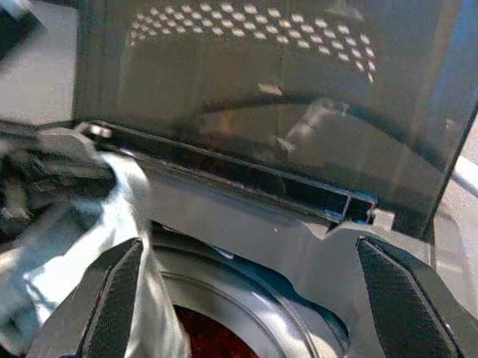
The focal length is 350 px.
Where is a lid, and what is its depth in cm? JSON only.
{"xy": [350, 95], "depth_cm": 30.6}
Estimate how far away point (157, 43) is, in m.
0.395
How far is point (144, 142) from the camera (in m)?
0.406
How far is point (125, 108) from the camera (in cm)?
44.2
